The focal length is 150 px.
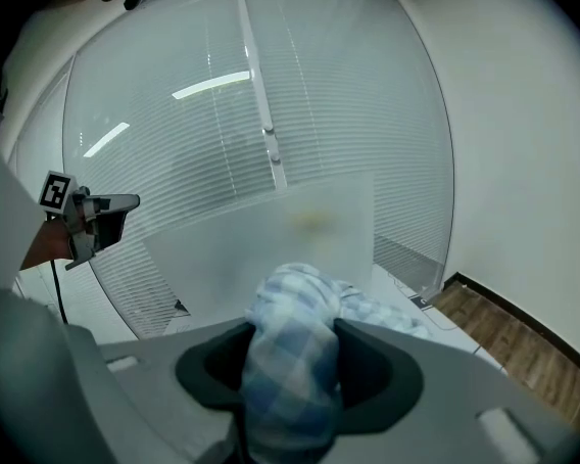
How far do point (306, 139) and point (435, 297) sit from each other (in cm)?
153.3

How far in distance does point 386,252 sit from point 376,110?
0.69 metres

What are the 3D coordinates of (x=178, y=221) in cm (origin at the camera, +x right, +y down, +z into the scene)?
(-44.5, -4.8, 54.5)

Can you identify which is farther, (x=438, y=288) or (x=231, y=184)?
(x=438, y=288)

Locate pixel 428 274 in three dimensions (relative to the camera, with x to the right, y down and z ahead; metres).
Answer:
(0.999, 0.294, 0.850)

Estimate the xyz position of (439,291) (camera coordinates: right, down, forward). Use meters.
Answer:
(1.293, 0.501, 0.938)

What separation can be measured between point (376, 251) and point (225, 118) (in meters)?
0.88

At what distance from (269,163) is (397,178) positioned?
23.59 inches

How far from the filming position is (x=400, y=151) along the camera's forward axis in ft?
1.97

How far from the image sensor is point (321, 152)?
1.825 ft

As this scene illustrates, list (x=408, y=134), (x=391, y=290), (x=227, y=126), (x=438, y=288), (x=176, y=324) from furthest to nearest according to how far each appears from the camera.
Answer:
1. (x=438, y=288)
2. (x=408, y=134)
3. (x=227, y=126)
4. (x=176, y=324)
5. (x=391, y=290)

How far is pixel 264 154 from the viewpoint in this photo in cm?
53.9

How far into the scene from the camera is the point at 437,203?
714 mm

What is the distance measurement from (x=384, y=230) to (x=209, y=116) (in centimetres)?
90.1

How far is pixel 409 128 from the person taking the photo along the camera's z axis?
1.878 feet

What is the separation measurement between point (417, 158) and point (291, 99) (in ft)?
2.21

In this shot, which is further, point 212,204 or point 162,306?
point 162,306

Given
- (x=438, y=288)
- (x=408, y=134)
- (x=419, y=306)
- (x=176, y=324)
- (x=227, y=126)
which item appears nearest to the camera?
(x=419, y=306)

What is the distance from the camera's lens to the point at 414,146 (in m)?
0.60

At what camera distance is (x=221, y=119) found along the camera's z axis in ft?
1.57

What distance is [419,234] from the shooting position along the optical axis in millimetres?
742

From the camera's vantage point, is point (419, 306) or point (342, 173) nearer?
point (419, 306)

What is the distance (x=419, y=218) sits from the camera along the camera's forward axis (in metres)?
0.71
